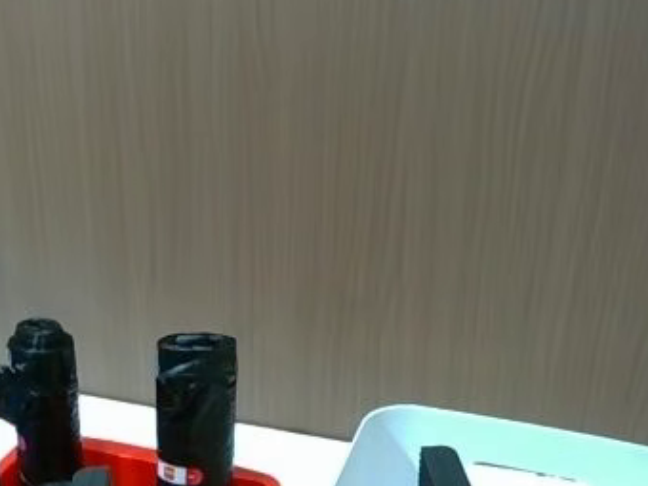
I need the actual distance from point (616, 96) to point (296, 216), not the on-screen one. Answer in a sentence.
Between point (616, 96) and point (296, 216), the distance is 239 mm.

The white box at (561, 483) is how far from the camera? Answer in a sentence.
The distance from the camera to the white box at (561, 483) comes out to 455 mm.

